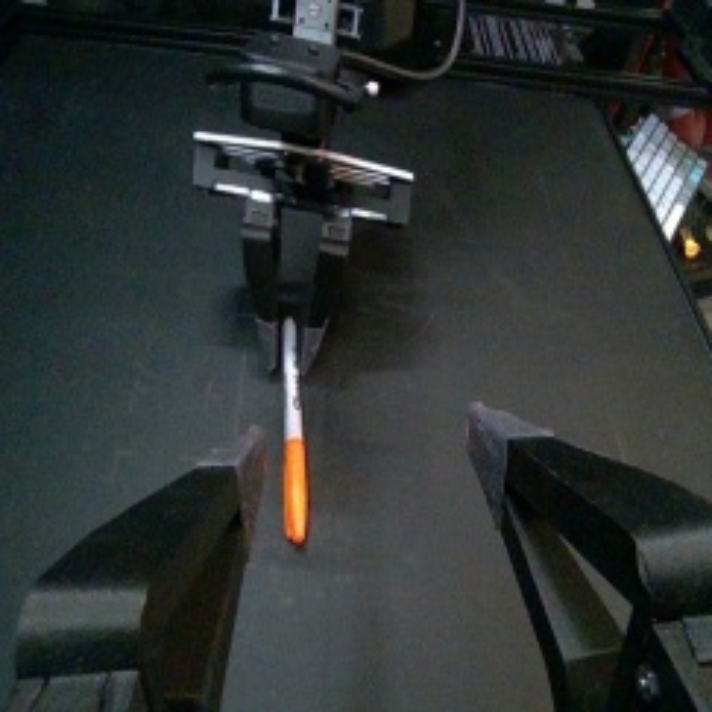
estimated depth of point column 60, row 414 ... 33.9 centimeters
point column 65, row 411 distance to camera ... 34.1 centimeters
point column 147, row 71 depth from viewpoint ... 57.2 centimeters
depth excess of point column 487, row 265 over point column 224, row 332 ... 6.8 centimeters
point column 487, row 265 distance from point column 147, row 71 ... 45.3 centimeters
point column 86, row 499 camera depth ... 31.1 centimeters
